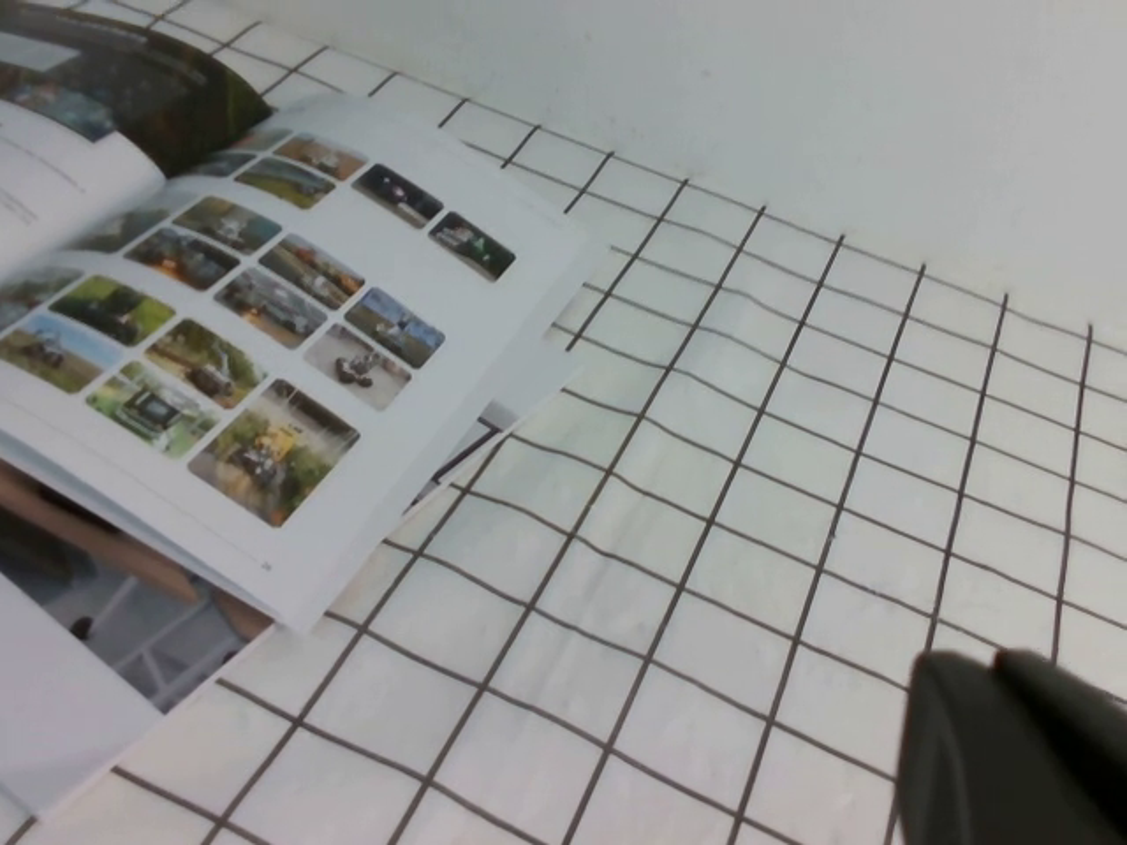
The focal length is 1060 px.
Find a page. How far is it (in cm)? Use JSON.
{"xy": [252, 360], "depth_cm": 42.8}
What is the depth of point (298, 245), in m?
0.478
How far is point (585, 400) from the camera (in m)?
0.490
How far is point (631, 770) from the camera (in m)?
0.367
